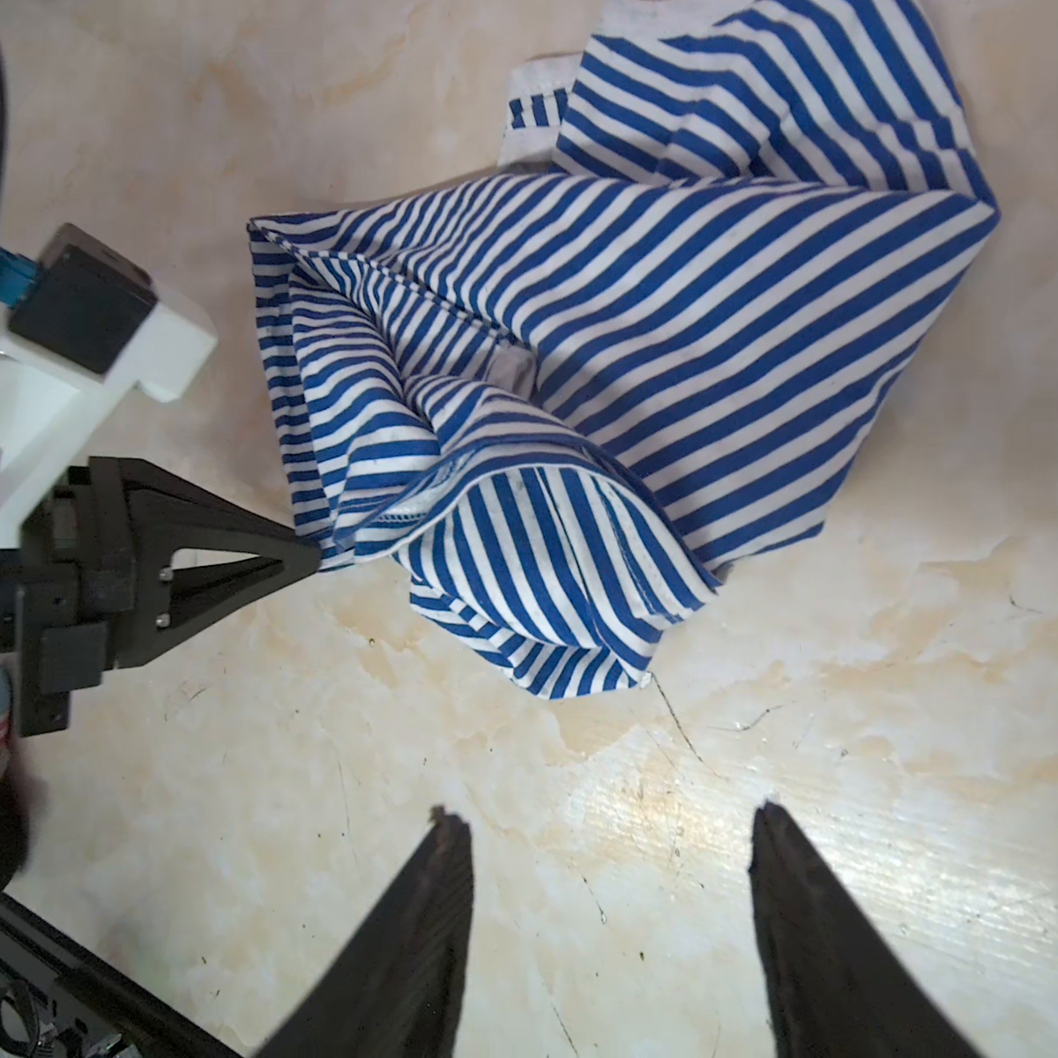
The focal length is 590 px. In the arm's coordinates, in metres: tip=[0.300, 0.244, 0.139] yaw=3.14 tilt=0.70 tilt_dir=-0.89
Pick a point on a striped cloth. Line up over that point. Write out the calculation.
Striped cloth: pixel (583, 361)
Where the gripper would land: (771, 677)
Offset right in the picture: about -0.055 m
Offset up in the picture: about 0.102 m
Picture right, in the arm's axes = (cos(yaw), sin(yaw)) = (cos(3.14), sin(3.14)) = (-1.000, 0.002)
Picture up, in the arm's axes = (-sin(yaw), cos(yaw)) = (-0.002, -1.000)
Move = offset right * picture right + offset up * picture up = -0.055 * (-1.000, 0.002) + 0.102 * (-0.002, -1.000) = (0.055, -0.102) m
New position = tip + move = (0.300, 0.244) + (0.055, -0.102) = (0.355, 0.142) m
Distance to move = sqrt(0.055^2 + (-0.102)^2) = 0.116 m
Already lined up (within 0.02 m)? 0.116 >= 0.02, so no
